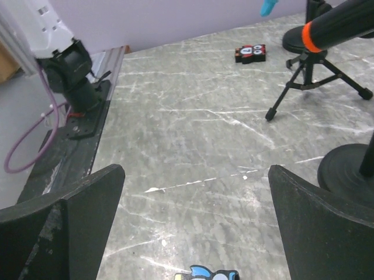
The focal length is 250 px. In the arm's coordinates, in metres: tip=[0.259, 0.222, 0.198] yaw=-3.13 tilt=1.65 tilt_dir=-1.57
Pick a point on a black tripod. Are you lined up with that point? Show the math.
Black tripod: pixel (309, 76)
Spot straight below the gripper: (229, 274)
Offset right in the image ≈ 0.163 m
Offset up in the image ≈ 0.294 m
Image right, in the arm's axes = (cos(yaw), sin(yaw)) = (cos(-3.13), sin(-3.13)) = (-1.000, -0.012)
Image up, in the arm's axes = (-sin(yaw), cos(yaw)) = (0.012, -1.000)
Move = offset right · image right + offset up · image up = 0.163 · (-1.000, -0.012) + 0.294 · (0.012, -1.000) = (-0.159, -0.296) m
Target = tip + move = (0.259, 0.222) + (-0.159, -0.296) = (0.100, -0.074) m
Distance to move = √((-0.159)² + (-0.296)²) = 0.336 m
Lined up (within 0.02 m)? 0.336 ≥ 0.02, so no
